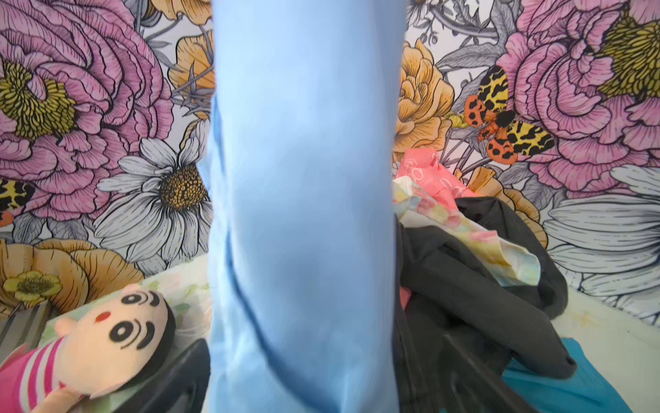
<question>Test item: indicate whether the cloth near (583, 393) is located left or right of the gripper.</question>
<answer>That's right.</answer>
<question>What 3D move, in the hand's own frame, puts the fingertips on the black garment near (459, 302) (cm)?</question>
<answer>It's 13.0 cm to the right, 7.6 cm down and 9.8 cm forward in the gripper's frame.</answer>
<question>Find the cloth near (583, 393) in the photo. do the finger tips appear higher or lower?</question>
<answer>In the photo, the finger tips appear higher than the cloth near (583, 393).</answer>
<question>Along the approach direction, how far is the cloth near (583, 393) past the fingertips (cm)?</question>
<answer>The cloth near (583, 393) is 7.3 cm ahead.</answer>
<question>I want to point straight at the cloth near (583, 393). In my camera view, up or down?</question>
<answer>Looks like down.</answer>
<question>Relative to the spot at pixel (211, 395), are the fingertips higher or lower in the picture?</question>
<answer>The fingertips are higher in the picture.</answer>
